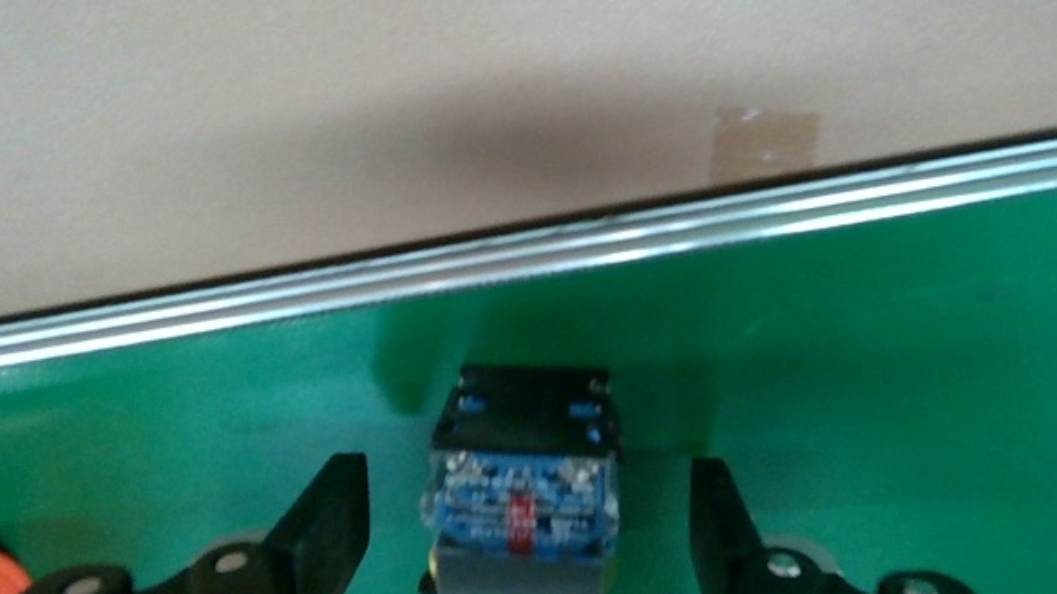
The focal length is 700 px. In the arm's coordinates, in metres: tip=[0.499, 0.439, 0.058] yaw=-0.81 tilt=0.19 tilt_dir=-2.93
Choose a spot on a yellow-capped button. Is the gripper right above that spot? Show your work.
Yellow-capped button: at (523, 491)
Where the gripper would land: (534, 488)
Error right in the picture ≈ 0.004 m
Error up in the picture ≈ 0.026 m
Picture right, in the arm's axes = (cos(yaw), sin(yaw)) = (cos(-0.81), sin(-0.81)) = (0.689, -0.724)
Picture up, in the arm's axes = (-sin(yaw), cos(yaw)) = (0.724, 0.689)
Move = error right × picture right + error up × picture up = 0.004 × (0.689, -0.724) + 0.026 × (0.724, 0.689) = (0.022, 0.015) m
Goal = tip + move = (0.499, 0.439) + (0.022, 0.015) = (0.521, 0.454) m
Length of the move = √(0.022² + 0.015²) = 0.027 m
Lined up (within 0.02 m)? 0.027 ≥ 0.02, so no
